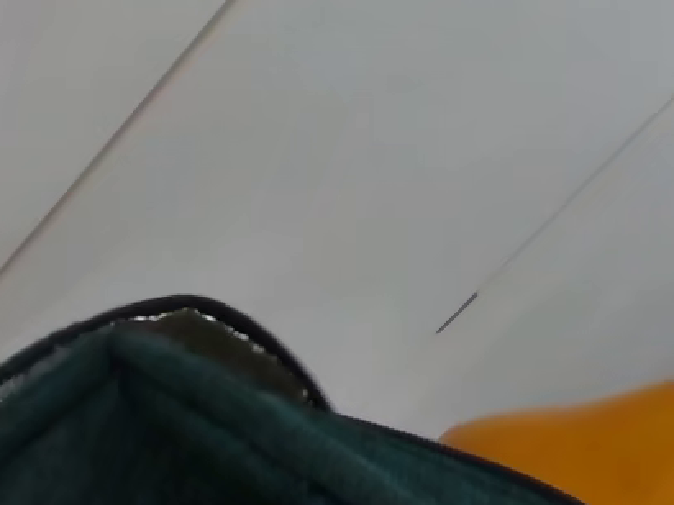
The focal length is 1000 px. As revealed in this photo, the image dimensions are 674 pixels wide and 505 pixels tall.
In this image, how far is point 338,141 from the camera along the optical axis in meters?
0.512

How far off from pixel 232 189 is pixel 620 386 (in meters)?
0.711

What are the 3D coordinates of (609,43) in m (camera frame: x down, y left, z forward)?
(-0.120, -0.157, 0.584)

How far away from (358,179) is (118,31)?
0.608ft

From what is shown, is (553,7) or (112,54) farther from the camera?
(553,7)

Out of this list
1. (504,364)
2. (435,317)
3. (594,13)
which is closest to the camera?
(594,13)

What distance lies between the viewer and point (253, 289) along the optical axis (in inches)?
22.24

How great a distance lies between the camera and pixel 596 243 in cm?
77.6

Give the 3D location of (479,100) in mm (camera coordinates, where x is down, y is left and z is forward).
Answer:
(-83, -78, 553)

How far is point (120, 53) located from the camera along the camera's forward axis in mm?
399

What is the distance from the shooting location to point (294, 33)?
0.442 metres

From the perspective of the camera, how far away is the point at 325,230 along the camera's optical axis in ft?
1.843

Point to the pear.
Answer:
(635,469)

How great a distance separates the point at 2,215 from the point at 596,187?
1.408 feet

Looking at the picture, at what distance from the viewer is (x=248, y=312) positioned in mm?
578

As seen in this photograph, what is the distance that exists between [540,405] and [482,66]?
53.1cm

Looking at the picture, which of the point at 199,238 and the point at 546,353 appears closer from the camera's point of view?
the point at 199,238

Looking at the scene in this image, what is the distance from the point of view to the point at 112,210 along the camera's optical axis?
45.9 cm
